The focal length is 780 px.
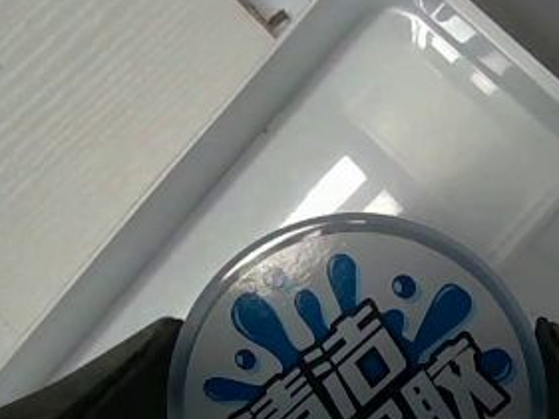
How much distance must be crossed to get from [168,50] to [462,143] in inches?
3.88

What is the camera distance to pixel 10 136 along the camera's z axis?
267 mm

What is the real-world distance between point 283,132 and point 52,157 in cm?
7.5

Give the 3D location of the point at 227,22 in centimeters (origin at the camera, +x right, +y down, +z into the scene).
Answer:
(-1.6, -5.9, 25.7)

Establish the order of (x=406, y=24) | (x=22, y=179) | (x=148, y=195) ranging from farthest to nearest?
(x=22, y=179), (x=406, y=24), (x=148, y=195)

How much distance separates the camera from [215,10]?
258 mm

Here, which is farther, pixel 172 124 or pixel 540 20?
pixel 172 124

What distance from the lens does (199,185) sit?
24.2cm

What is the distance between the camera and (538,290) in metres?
0.23

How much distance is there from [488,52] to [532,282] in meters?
0.07

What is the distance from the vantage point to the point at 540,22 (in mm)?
224

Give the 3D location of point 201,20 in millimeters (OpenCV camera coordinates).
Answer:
(-24, -60, 259)

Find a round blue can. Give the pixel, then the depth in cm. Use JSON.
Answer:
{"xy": [355, 400], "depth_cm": 12.8}

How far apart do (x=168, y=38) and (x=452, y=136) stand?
9.6 cm

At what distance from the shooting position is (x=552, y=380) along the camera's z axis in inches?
4.86

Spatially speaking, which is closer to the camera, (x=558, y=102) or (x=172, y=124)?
(x=558, y=102)

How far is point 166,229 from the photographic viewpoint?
248 mm

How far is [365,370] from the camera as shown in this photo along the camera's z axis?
0.13 meters
